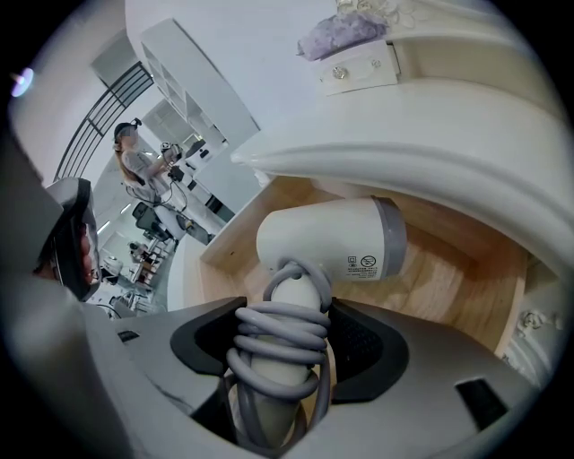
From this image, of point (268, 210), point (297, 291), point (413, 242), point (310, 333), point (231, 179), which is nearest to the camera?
point (310, 333)

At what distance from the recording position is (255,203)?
22.0 cm

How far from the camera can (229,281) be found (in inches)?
8.80

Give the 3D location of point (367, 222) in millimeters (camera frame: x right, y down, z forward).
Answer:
(61, -4, 95)

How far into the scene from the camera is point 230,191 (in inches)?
38.42

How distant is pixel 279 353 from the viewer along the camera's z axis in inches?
2.32

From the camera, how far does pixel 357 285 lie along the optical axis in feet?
0.461

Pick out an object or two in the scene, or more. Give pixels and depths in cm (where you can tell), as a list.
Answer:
- open drawer (449, 281)
- white hair dryer (333, 238): 10.0 cm

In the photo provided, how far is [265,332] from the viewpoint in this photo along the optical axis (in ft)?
0.234

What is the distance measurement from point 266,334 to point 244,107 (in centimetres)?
115.6

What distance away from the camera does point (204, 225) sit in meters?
1.268

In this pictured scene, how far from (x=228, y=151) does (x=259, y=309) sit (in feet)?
3.411

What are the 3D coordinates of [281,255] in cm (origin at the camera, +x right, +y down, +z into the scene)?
(-0.5, 2.3, 11.1)

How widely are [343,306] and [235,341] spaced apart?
3.16 inches

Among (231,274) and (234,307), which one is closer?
(234,307)

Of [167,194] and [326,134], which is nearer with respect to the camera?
[326,134]

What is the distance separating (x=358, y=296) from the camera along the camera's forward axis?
133mm

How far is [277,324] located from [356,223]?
0.088 metres
